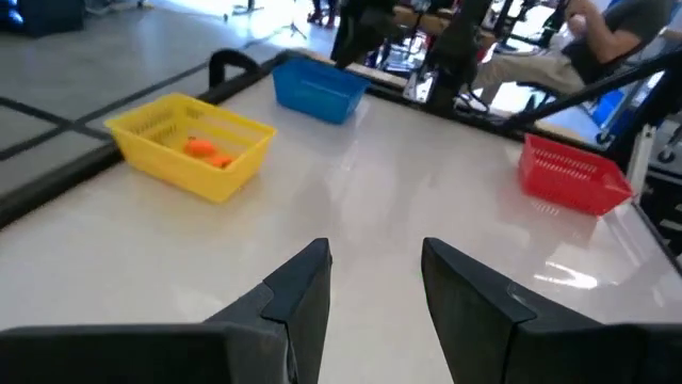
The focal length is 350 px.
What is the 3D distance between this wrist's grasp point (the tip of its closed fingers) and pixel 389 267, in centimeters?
28.4

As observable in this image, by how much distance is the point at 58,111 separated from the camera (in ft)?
6.135

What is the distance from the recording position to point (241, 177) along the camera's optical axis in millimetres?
415

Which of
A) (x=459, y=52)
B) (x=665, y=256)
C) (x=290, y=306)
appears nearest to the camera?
(x=290, y=306)

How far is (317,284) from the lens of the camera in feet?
0.262

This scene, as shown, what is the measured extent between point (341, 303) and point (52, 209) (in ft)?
1.006

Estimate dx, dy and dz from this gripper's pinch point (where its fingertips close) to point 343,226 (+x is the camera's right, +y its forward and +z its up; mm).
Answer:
(-11, 311, -20)

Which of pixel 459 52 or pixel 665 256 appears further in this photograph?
pixel 459 52

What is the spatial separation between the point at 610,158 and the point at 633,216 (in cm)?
13.9

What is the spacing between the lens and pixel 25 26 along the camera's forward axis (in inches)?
97.21

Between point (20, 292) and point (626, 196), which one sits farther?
point (626, 196)

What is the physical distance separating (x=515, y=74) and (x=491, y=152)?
5.607 feet

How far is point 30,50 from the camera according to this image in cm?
236.3

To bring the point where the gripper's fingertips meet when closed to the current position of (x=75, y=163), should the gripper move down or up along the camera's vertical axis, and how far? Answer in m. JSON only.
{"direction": "up", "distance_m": 0.053}

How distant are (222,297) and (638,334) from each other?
32.2 centimetres

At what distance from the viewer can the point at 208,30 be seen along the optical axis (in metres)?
3.532

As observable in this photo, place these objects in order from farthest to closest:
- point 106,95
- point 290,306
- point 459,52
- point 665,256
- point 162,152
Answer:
point 106,95 → point 459,52 → point 665,256 → point 162,152 → point 290,306

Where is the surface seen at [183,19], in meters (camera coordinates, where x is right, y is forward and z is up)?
(-1.708, 3.638, 1.861)

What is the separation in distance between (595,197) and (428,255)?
0.581 m

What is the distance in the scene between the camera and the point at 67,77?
2.184 meters

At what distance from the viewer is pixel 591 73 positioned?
1.845 m

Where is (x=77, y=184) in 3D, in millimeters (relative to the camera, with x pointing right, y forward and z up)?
(-294, 375, 12)

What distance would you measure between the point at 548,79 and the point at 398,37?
1.928m

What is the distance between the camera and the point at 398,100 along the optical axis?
2.512ft

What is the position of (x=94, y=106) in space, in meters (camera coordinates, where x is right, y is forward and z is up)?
(-1.466, 2.000, 0.519)

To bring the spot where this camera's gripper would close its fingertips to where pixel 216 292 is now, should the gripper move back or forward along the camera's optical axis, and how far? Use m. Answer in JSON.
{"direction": "forward", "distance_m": 0.205}

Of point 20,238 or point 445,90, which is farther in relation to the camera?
point 445,90
